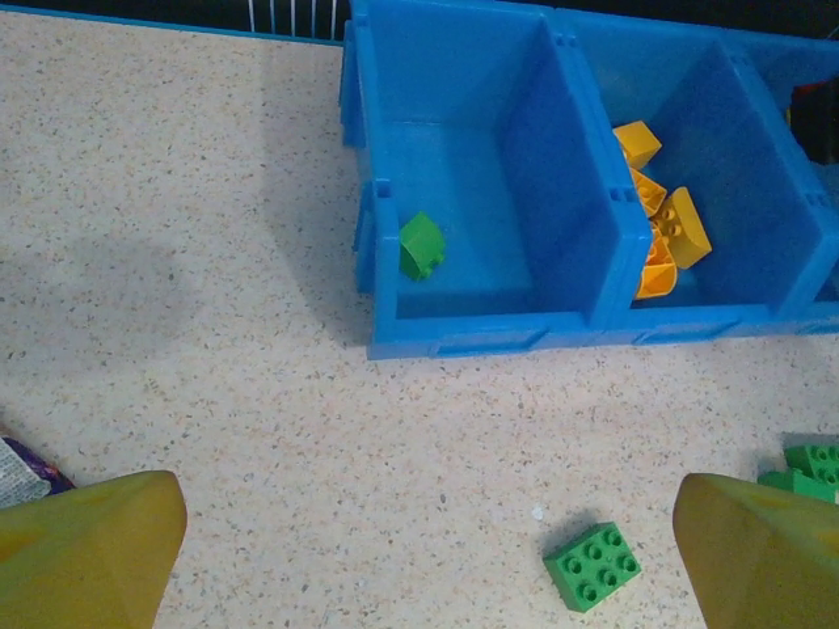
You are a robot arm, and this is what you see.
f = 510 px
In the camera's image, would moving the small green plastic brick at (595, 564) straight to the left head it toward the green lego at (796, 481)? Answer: No.
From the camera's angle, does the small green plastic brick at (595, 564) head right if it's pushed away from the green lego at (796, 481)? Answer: No.
